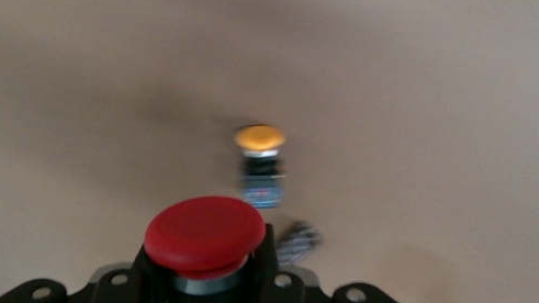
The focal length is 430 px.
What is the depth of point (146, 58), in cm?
40.2
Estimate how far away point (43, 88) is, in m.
0.41
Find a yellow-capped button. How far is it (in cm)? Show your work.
Location: (258, 137)
Opposite edges: (235, 138), (284, 138)
Span in the image = 284 − 235 = 49 px
True span ≈ 4.7 cm
Distance = focal length × true span ÷ span in the image = 430 × 4.7 ÷ 49 = 41.2 cm
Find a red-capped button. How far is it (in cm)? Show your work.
Location: (202, 238)
Opposite edges: (145, 237), (262, 237)
Span in the image = 262 − 145 = 117 px
True span ≈ 3.7 cm
Distance = focal length × true span ÷ span in the image = 430 × 3.7 ÷ 117 = 13.6 cm
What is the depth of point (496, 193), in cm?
45.1
